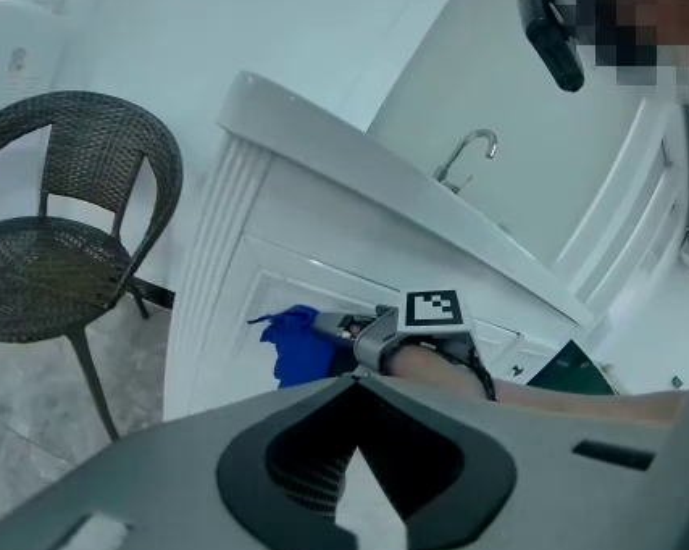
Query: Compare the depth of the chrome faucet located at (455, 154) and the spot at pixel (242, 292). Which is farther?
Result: The chrome faucet located at (455, 154)
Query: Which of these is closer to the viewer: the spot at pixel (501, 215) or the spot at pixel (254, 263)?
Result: The spot at pixel (254, 263)
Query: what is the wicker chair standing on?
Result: it's standing on a grey, marble-look tiled floor.
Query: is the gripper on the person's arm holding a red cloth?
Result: no, the cloth it's holding is blue.
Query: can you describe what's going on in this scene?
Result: a tilted view shows a white counter with panelled cabinet fronts and a curved metal faucet, with a dark woven chair off to the left. an arm with a gripper device and a black-and-white square marker is holding a blue cloth against the cabinet front. part of another grey gripper fills the bottom of the view.
